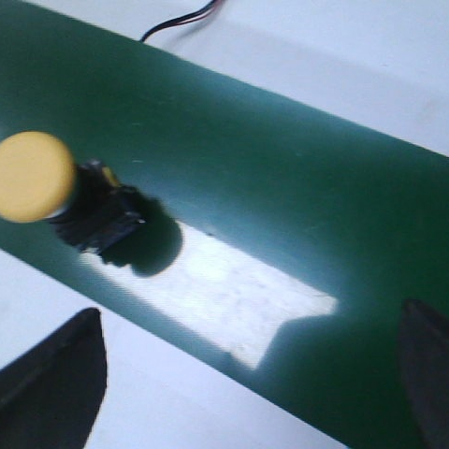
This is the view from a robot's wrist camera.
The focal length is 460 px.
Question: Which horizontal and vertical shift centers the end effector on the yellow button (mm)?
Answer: 93 to the left, 20 up

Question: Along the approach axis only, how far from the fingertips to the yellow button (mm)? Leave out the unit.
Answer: 84

